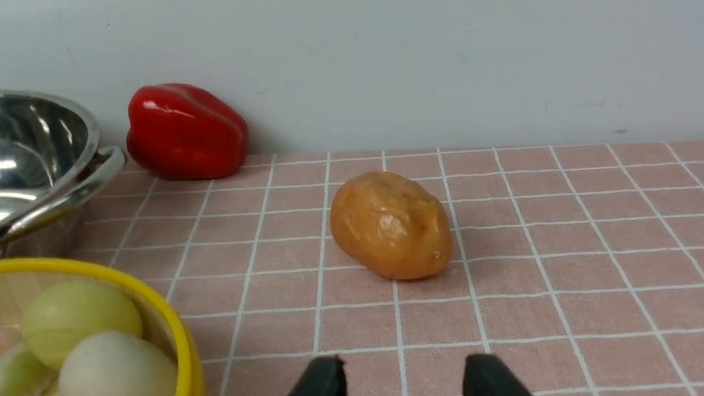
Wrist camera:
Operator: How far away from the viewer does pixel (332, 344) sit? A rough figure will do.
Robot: Close to 15 inches.
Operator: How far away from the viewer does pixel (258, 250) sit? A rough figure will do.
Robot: Close to 18 inches.
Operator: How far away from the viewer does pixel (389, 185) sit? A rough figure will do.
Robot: Close to 16 inches.
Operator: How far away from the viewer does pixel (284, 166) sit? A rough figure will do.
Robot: Close to 23 inches.
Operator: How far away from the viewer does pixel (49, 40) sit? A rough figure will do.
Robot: Close to 23 inches.
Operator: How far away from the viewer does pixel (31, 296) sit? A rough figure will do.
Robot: Close to 14 inches.
